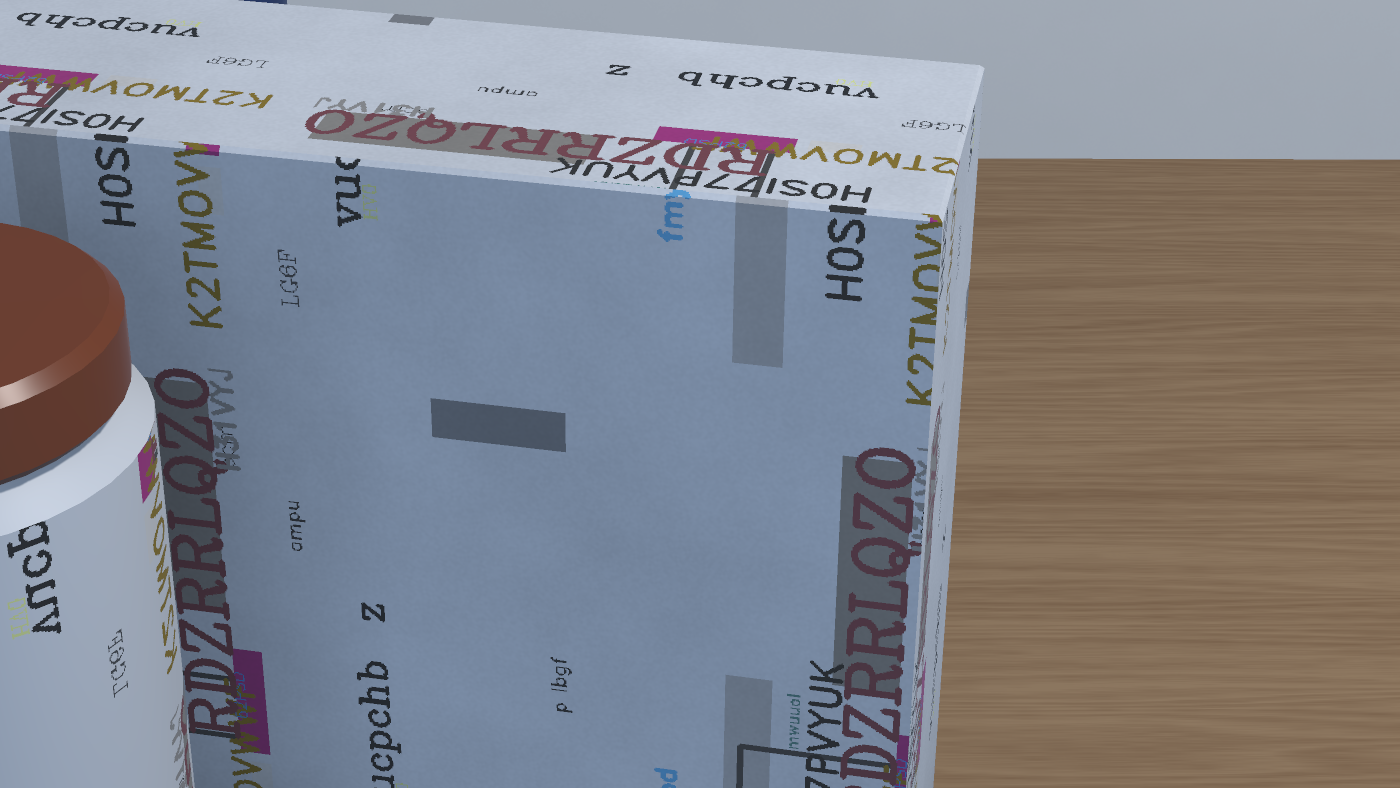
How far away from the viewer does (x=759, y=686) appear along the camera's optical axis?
44.4cm

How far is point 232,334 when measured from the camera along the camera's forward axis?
1.410 feet

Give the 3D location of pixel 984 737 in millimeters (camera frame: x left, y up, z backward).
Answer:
(-58, -70, -539)

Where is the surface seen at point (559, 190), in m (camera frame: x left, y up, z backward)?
(0.022, 0.031, -0.405)

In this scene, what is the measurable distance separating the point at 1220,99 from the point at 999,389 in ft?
1.00

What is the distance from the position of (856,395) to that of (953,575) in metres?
0.19

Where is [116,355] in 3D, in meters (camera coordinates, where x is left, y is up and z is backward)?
(0.084, 0.006, -0.381)

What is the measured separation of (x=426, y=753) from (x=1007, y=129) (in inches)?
20.39

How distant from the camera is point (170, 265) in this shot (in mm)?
426

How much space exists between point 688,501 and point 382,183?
71mm

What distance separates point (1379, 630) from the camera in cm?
57.4

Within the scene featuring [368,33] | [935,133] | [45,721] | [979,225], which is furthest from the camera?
[979,225]

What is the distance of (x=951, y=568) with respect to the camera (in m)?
0.59

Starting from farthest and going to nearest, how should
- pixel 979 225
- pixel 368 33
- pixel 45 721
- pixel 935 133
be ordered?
pixel 979 225, pixel 368 33, pixel 935 133, pixel 45 721

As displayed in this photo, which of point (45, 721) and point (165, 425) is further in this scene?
point (165, 425)

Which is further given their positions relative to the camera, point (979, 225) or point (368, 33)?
point (979, 225)

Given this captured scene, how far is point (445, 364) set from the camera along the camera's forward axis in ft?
1.39

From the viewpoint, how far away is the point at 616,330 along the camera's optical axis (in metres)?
0.41

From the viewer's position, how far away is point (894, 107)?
43.0 cm

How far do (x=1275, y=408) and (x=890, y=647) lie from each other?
0.25 meters

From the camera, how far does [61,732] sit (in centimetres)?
38.7

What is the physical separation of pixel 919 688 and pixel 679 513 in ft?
0.19

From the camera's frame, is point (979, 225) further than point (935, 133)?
Yes
